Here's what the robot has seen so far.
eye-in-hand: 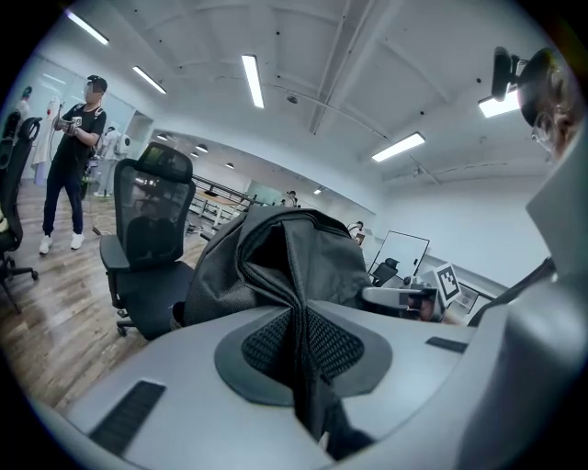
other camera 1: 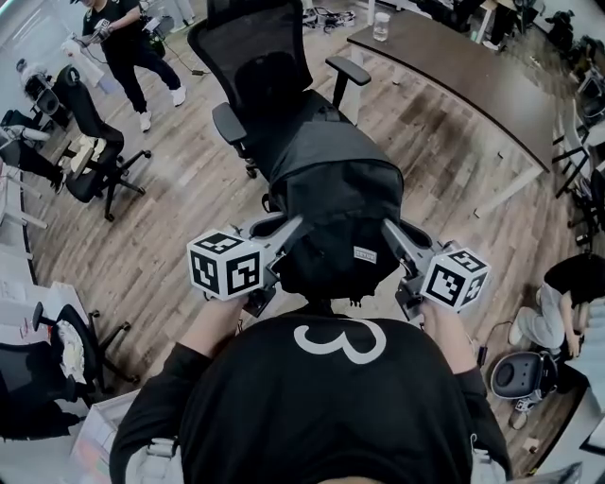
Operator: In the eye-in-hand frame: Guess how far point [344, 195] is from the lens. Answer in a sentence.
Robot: The depth is 362 cm.
